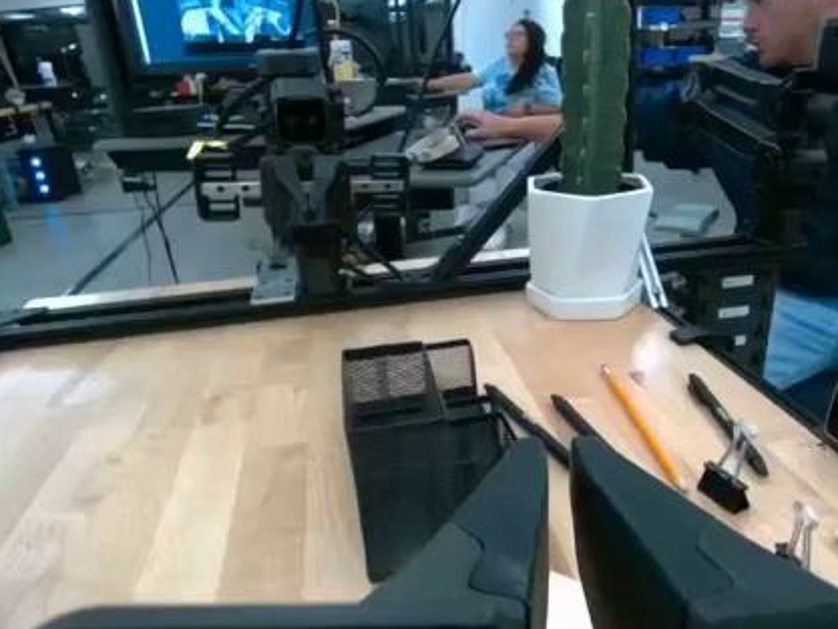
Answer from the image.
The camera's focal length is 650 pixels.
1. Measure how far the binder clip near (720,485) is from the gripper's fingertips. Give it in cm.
Around 34.0 cm
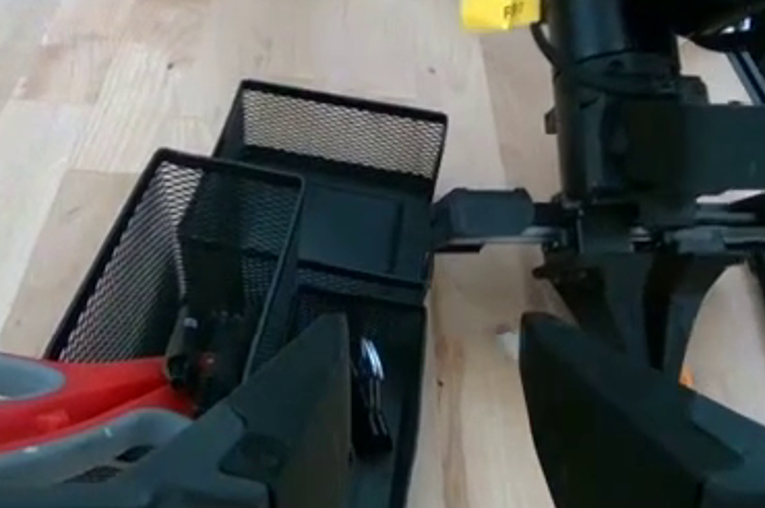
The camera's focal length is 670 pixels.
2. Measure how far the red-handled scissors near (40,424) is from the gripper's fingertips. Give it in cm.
Around 8.8 cm
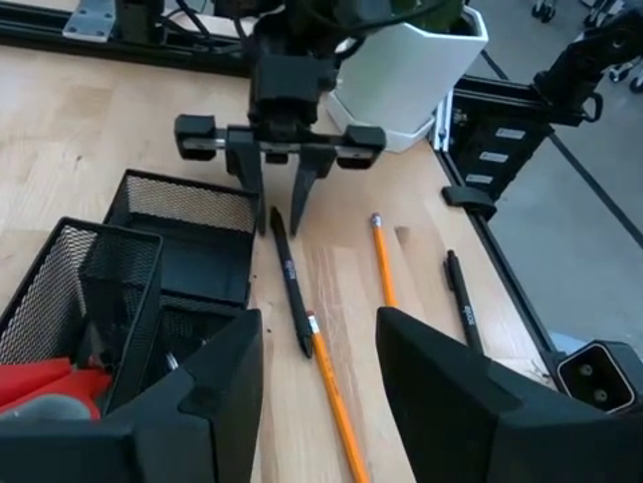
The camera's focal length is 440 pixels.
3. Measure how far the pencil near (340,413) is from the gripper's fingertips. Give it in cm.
Around 18.8 cm
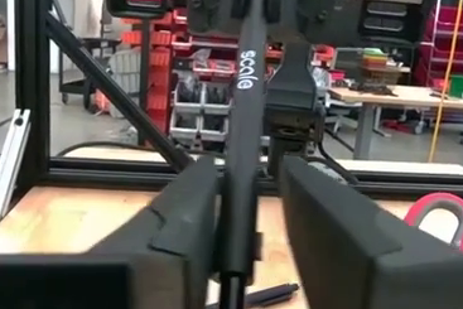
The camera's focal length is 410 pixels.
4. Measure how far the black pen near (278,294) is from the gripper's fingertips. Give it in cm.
Around 28.9 cm
